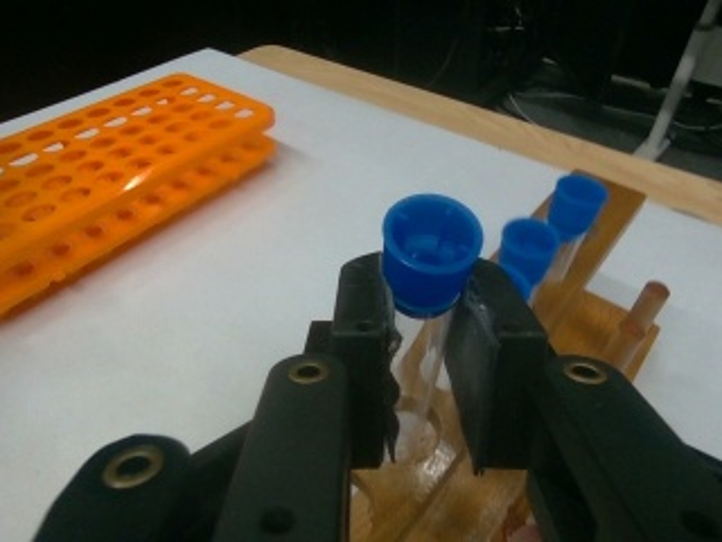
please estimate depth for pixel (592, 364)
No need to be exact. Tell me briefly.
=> I'd say 7 cm.
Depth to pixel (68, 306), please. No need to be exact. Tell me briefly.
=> 30 cm from the camera.
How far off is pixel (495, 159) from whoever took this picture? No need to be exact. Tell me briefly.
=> Around 40 cm.
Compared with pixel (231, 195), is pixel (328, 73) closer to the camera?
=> no
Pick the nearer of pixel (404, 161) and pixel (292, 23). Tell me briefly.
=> pixel (404, 161)
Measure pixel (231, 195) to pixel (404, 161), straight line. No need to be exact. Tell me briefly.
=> approx 14 cm
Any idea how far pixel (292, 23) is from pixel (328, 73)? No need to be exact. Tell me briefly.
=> It's about 112 cm.
